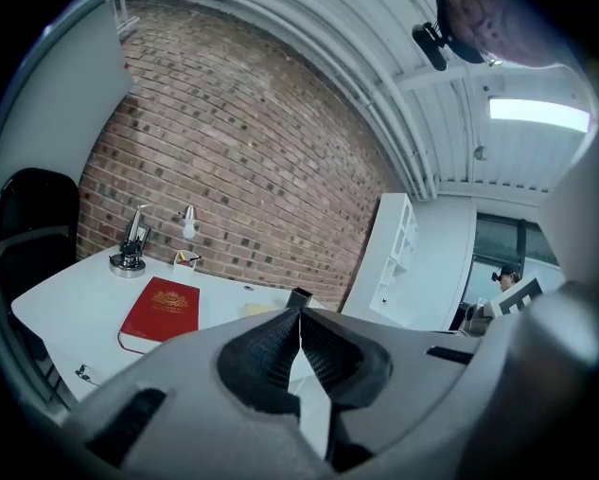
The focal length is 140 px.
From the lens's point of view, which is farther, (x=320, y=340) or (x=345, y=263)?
(x=345, y=263)

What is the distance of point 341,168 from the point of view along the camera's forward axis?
1063 millimetres

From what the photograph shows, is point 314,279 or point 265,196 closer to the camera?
point 265,196

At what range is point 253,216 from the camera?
29.93 inches

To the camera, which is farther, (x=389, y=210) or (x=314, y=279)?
(x=389, y=210)

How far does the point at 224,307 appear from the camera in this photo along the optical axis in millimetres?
474

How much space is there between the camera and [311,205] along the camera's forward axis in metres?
0.967

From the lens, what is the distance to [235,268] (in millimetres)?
754

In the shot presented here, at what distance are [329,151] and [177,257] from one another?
1168 mm

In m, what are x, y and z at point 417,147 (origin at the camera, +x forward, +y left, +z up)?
(1.109, -1.269, 0.990)

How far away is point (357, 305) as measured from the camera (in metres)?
1.230

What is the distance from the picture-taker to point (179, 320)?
0.252 meters

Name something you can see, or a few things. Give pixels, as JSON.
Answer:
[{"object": "red book", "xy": [163, 311]}]

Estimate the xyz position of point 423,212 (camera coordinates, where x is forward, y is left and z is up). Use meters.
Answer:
(1.914, -2.047, 0.449)

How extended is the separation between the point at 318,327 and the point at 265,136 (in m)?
0.916

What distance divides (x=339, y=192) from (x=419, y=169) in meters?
1.424

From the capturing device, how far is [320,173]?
37.78 inches

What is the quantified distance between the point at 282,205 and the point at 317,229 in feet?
1.070
